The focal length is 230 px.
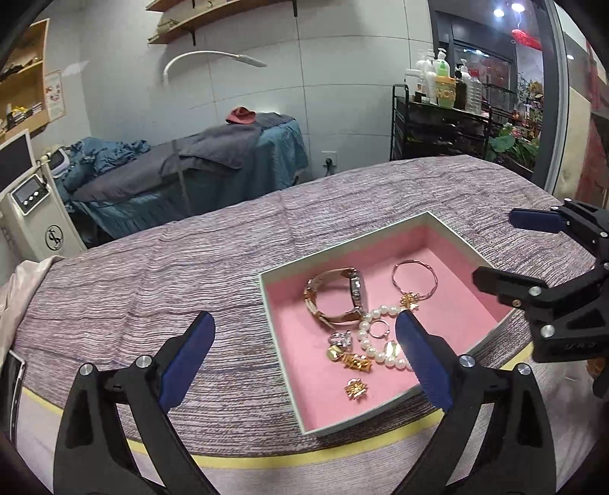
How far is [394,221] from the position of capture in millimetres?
311

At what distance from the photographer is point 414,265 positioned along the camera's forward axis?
0.804 ft

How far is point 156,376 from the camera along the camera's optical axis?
0.198ft

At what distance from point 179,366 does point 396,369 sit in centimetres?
16.7

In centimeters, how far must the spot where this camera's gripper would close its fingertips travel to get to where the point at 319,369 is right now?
8.9

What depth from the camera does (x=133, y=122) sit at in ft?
4.53

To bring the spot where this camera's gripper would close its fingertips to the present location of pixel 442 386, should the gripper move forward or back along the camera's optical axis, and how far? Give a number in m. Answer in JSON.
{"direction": "back", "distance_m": 0.070}

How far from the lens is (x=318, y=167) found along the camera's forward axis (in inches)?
55.27

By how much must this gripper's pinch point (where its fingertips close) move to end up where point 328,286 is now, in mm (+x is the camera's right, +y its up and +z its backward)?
(27, -9, -117)

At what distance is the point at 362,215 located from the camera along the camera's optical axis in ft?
1.09

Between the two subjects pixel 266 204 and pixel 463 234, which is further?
pixel 266 204

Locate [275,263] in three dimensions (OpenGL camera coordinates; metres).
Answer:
(-0.035, -0.022, -0.289)

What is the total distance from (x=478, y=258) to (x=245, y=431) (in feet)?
0.83

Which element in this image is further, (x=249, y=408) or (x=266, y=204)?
(x=266, y=204)

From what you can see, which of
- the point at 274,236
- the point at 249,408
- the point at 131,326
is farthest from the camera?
the point at 274,236

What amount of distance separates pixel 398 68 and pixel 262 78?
0.77 metres

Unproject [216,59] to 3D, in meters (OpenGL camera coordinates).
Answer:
(-0.543, 1.160, -1.037)

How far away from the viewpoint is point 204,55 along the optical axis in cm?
101.9

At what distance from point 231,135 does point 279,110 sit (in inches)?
24.33

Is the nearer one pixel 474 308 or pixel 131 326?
pixel 474 308

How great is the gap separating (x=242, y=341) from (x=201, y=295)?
0.290 ft

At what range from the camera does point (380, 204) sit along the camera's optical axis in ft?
1.12

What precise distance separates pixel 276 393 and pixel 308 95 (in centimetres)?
136.5

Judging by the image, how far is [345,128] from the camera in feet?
3.96

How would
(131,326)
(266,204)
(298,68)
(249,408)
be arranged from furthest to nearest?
(298,68) → (266,204) → (131,326) → (249,408)

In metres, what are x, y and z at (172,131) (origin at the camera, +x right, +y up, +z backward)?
(-0.985, 0.858, -1.403)

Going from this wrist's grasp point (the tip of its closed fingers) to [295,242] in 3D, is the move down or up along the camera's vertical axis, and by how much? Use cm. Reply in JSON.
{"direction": "up", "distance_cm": 3.9}
